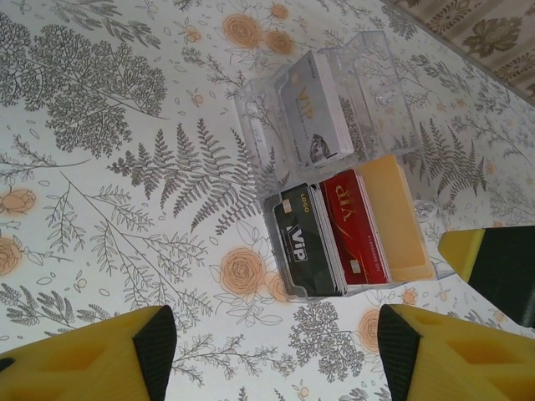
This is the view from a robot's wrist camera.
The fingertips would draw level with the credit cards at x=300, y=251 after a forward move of 6.1 inches.
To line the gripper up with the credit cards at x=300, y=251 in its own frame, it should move 0.9 inches to the right and 3.3 inches down.
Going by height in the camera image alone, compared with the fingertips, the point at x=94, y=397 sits lower.
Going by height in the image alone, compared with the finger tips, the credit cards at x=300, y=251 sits higher.
